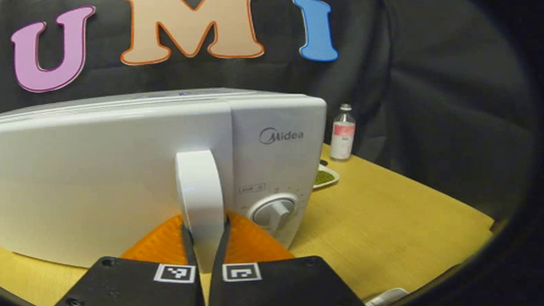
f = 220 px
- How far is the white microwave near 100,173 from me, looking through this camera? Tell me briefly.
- The z-distance from the camera to the white microwave near 100,173 is 103 mm.
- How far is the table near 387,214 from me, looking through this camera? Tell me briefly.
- The z-distance from the camera to the table near 387,214 is 349 mm.
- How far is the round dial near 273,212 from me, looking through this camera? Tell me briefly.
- The z-distance from the camera to the round dial near 273,212 is 164 mm.
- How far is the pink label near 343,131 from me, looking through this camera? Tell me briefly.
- The z-distance from the camera to the pink label near 343,131 is 532 mm.
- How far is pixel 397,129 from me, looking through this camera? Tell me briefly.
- The z-distance from the camera to pixel 397,129 is 825 mm.
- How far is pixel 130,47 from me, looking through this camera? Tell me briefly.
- The z-distance from the camera to pixel 130,47 is 379 mm.
